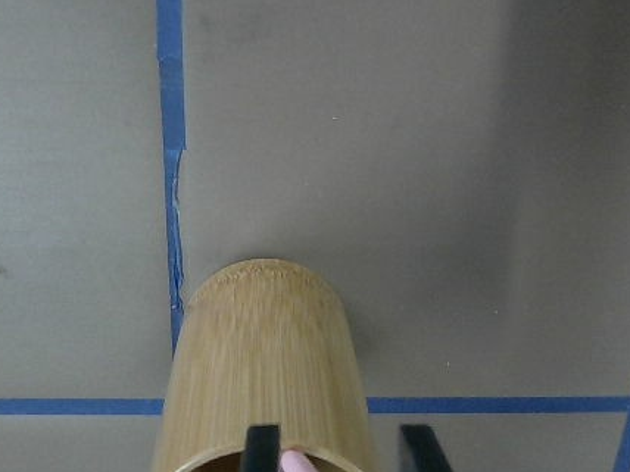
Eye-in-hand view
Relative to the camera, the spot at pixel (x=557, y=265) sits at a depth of 330 mm.
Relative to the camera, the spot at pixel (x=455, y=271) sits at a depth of 328 mm.
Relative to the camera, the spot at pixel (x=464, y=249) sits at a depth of 323 mm.
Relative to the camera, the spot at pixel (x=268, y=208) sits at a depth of 309 mm.
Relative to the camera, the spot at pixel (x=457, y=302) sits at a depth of 335 mm.
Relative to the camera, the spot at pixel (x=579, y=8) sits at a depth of 282 mm.
